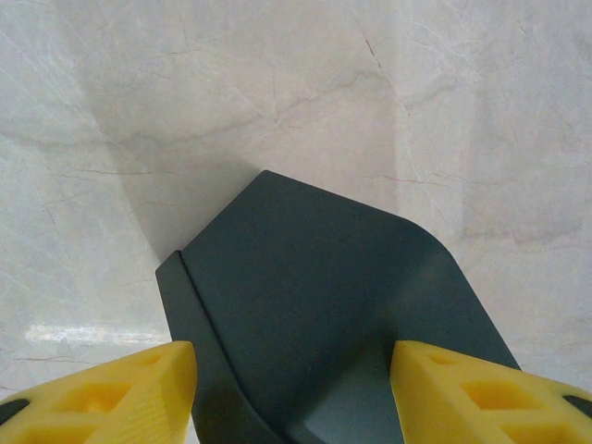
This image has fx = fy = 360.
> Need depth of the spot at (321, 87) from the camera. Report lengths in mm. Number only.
197
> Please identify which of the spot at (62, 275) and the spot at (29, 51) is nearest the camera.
spot at (29, 51)
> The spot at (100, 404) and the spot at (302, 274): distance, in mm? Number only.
59
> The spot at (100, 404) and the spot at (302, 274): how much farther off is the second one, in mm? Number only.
36
